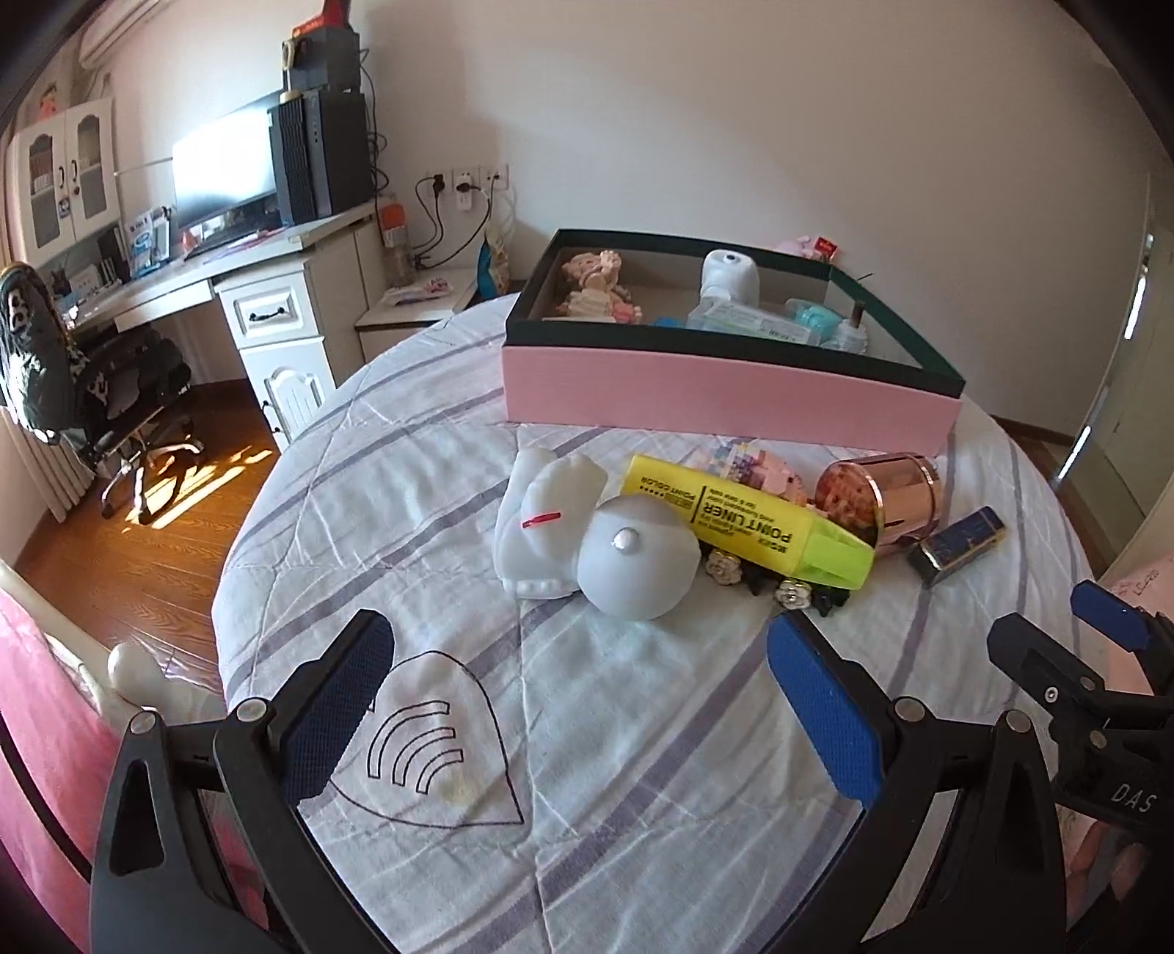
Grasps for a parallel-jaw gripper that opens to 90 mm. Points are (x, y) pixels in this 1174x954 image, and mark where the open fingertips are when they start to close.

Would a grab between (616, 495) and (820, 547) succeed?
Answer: No

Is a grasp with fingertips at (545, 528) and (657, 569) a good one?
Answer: No

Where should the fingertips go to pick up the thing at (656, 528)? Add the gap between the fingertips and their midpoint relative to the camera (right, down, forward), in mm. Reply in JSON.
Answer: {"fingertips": [[481, 528], [717, 586]], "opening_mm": 89, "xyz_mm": [7, 27, 159]}

